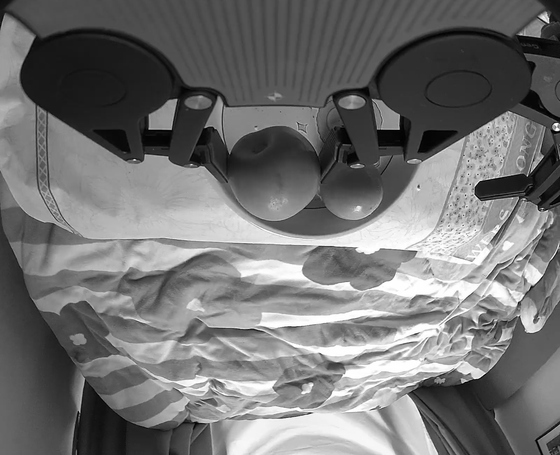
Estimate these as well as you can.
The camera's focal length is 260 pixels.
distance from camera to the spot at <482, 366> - 87.2 cm
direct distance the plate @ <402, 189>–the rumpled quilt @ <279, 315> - 42.1 cm
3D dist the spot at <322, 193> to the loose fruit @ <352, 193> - 2.7 cm
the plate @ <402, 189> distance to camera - 22.2 cm
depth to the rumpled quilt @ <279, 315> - 56.5 cm
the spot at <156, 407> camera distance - 68.7 cm
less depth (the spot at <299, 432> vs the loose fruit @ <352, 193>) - the loose fruit @ <352, 193>
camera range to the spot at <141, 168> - 20.6 cm
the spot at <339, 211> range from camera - 20.5 cm
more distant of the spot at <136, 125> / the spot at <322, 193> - the spot at <322, 193>
